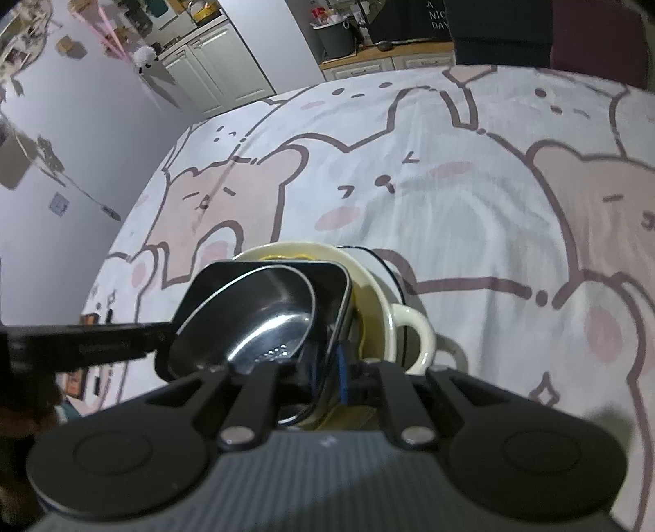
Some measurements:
Q: Distance, the spot at x=569, y=189 to the spot at x=521, y=198?
A. 2.6 inches
B. 5.1 inches
A: A
Q: Tell me the distance from the viewpoint to the spot at x=221, y=37.
A. 64.5 inches
B. 140.8 inches
C. 29.5 inches
A: A
Q: Estimate the distance between the camera and the spot at x=510, y=226.
A. 20.6 inches
B. 10.0 inches
A: B
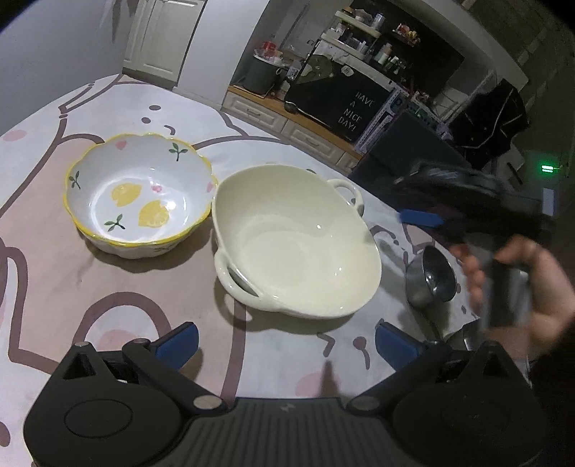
Q: Distance, the spot at x=85, y=246 to the spot at x=294, y=113?
A. 317.0 inches
B. 651.1 inches
C. 154.4 inches
D. 75.2 inches
A: D
Q: Tell me the distance from the viewpoint to the spot at x=193, y=399.
A. 1.4 inches
B. 2.4 inches
A: B
Q: Estimate the distance between the camera and the spot at x=89, y=142.
A. 6.0 inches
B. 9.9 inches
A: B
